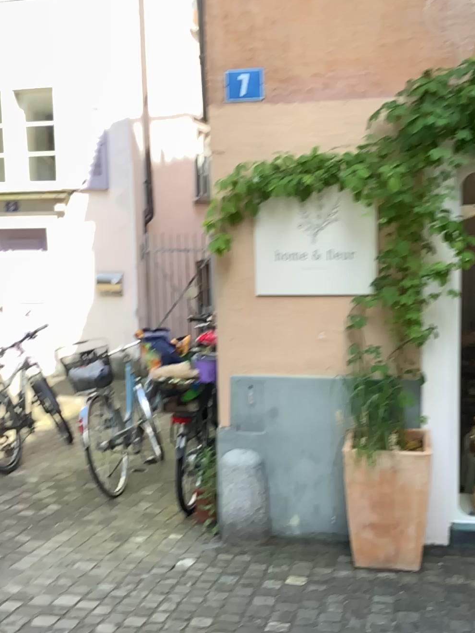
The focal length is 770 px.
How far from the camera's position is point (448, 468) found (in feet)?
13.6

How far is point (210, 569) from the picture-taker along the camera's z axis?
3843mm

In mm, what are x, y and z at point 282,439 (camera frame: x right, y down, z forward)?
(248, 676, 4243)

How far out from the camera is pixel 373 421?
371 centimetres

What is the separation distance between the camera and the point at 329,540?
4239 mm

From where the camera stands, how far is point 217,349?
14.2ft

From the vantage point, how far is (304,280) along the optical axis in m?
4.10

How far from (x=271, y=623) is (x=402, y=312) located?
5.40ft

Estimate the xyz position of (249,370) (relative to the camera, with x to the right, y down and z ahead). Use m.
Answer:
(0.07, 0.30, 4.25)

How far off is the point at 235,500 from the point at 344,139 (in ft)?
6.64

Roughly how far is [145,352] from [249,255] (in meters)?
0.96

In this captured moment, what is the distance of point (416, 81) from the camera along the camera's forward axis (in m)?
3.76

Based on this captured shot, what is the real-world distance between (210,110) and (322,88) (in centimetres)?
60

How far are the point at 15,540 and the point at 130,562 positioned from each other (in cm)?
76

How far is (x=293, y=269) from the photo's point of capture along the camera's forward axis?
4110mm

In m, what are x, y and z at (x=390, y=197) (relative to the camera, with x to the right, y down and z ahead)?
(0.77, -0.60, 3.89)

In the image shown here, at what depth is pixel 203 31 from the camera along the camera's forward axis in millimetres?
4076

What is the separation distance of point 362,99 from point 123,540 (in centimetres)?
268
